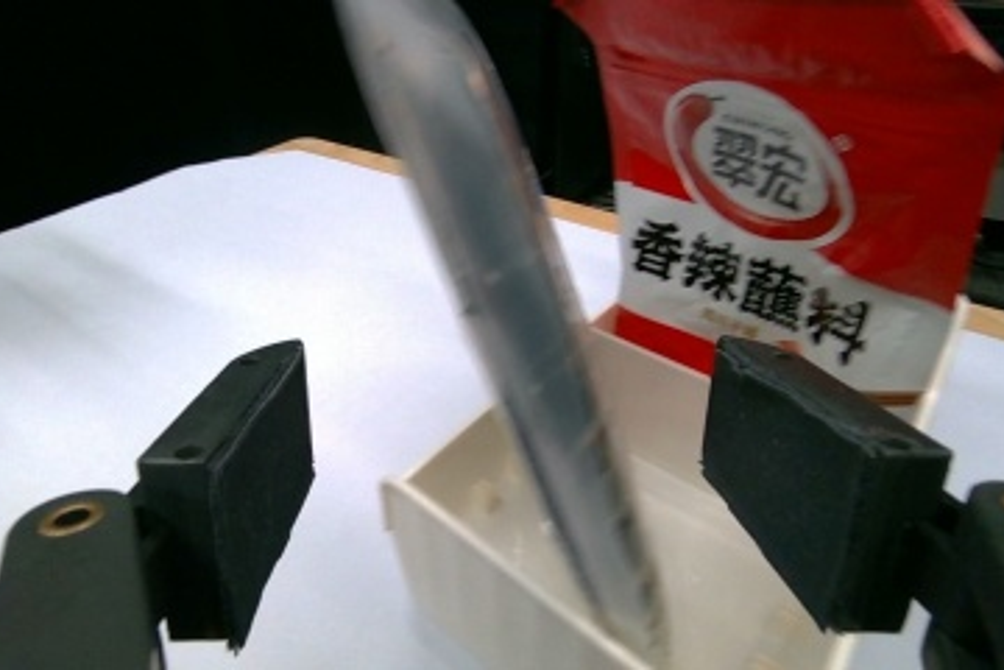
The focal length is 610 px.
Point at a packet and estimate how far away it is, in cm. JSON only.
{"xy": [807, 115], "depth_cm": 20.2}
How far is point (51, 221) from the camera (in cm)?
57.7
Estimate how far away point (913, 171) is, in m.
0.19
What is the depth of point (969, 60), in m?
0.16
